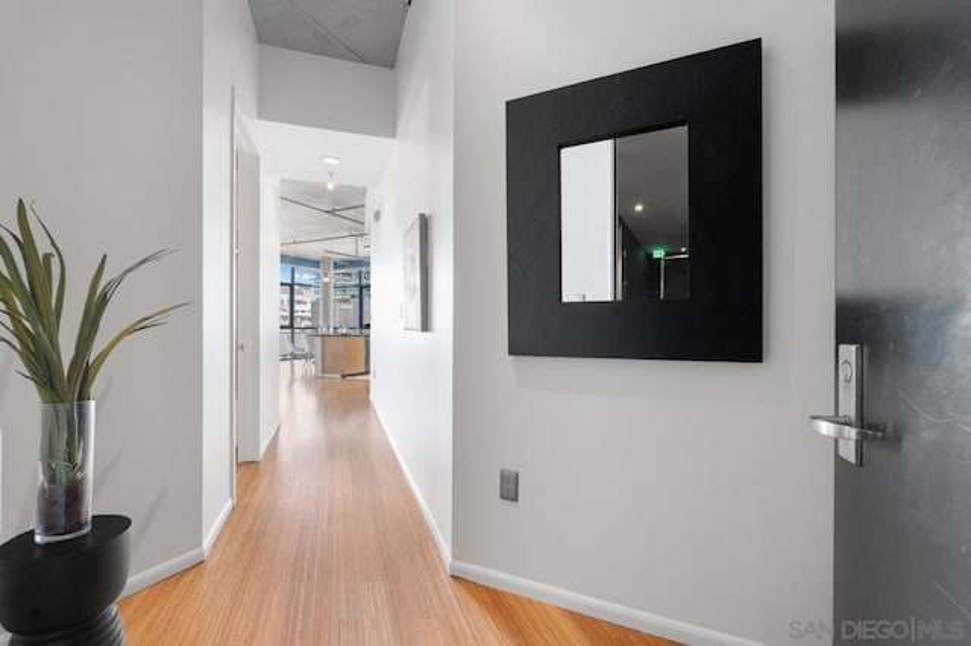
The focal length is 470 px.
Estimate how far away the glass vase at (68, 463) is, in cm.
129.9
